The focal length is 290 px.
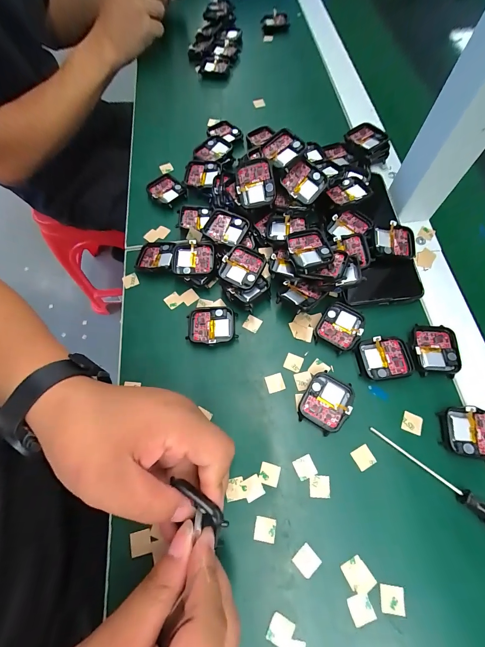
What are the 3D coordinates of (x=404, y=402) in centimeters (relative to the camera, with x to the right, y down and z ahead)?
(13.8, 6.8, 24.4)

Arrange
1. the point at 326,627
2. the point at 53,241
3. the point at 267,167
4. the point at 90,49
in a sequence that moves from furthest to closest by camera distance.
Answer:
the point at 53,241 > the point at 90,49 > the point at 267,167 > the point at 326,627

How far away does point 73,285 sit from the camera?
2.136 m

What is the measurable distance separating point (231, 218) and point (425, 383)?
238 millimetres

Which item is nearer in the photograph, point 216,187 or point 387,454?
point 387,454

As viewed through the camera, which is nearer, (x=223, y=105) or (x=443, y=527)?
(x=443, y=527)

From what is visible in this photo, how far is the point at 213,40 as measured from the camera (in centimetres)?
45.8

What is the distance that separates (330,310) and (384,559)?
195 millimetres

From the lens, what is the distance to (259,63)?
0.520 metres

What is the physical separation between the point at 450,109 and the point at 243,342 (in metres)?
0.253

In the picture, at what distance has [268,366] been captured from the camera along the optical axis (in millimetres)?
261

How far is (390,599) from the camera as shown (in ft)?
0.639

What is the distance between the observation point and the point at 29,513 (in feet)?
0.712

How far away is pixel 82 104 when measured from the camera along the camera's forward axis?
18.90 inches

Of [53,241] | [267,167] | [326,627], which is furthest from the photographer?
[53,241]

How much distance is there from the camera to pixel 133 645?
5.47 inches

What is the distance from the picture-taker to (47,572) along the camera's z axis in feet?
0.692

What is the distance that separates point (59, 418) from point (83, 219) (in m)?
0.597

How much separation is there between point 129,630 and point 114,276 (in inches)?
49.23

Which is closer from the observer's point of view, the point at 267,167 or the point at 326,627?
the point at 326,627

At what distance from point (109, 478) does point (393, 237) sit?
1.022 ft

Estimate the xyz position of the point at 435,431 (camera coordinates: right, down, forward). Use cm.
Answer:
(15.9, 8.9, 23.4)

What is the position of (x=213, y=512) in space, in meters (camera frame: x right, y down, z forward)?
(-0.018, 0.119, 0.179)
